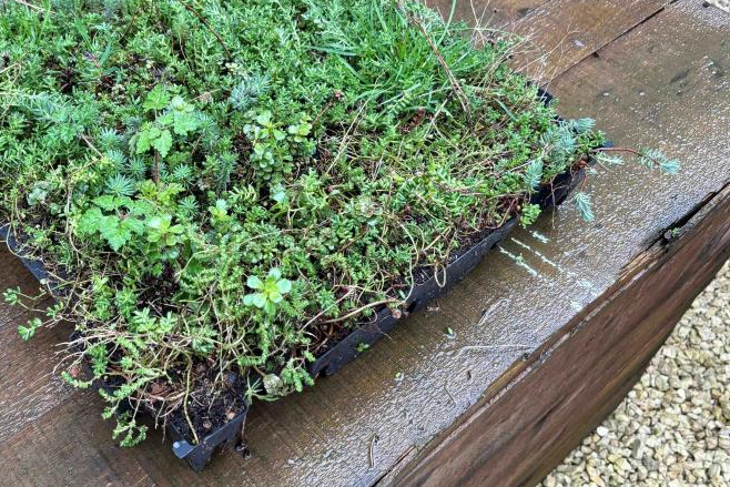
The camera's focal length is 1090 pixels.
longest extent of the black plastic tray	490 mm
the black plastic tray z-depth	980 mm
